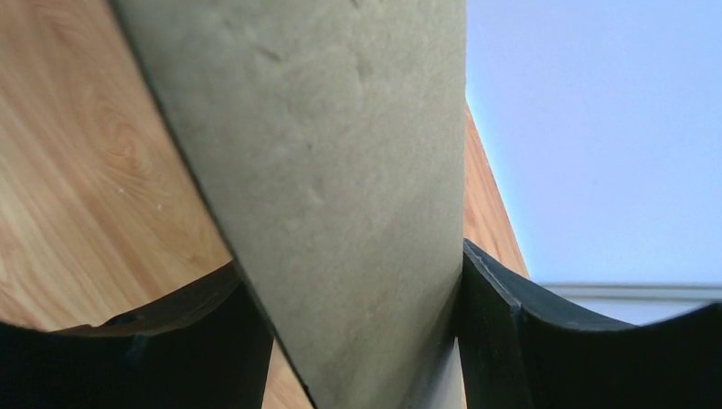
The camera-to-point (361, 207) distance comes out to 2.8 inches.
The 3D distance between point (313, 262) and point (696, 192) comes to 30.1 inches.
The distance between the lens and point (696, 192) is 23.9 inches.
